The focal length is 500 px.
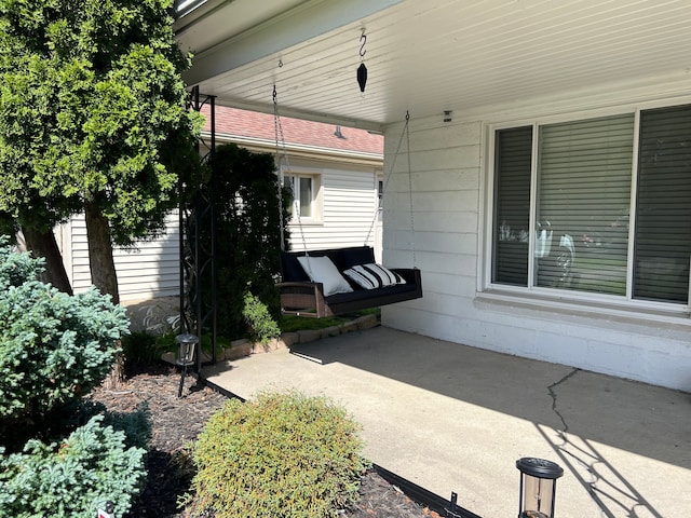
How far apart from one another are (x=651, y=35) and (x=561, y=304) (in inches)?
93.3

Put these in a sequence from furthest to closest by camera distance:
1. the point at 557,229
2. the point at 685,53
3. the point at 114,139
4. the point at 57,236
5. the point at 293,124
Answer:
the point at 293,124 → the point at 57,236 → the point at 557,229 → the point at 685,53 → the point at 114,139

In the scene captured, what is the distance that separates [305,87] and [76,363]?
324cm

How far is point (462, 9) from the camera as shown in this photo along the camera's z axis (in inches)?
106

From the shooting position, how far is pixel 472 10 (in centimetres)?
271

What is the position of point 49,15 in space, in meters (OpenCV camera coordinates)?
(-1.63, -1.34, 2.75)

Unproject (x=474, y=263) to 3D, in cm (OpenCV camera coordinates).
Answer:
(135, 5, 522)

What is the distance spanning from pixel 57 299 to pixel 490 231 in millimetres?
4228

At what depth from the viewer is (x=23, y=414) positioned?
5.98ft

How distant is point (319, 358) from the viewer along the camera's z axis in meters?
4.84

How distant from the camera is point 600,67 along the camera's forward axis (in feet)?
12.2

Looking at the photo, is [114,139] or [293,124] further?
[293,124]

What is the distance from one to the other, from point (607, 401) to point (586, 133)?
2.33 meters

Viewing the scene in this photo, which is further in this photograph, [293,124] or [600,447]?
[293,124]

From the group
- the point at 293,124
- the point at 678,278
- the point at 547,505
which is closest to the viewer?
the point at 547,505

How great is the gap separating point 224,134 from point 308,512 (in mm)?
6424

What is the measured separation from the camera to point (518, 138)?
4.95m

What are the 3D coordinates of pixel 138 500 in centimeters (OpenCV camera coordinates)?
(-92, 107, 222)

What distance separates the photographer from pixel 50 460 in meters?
1.71

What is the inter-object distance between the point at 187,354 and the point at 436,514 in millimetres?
2233

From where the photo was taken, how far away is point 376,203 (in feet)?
35.2

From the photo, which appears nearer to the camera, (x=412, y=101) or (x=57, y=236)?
(x=412, y=101)

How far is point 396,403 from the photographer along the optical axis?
12.0 ft
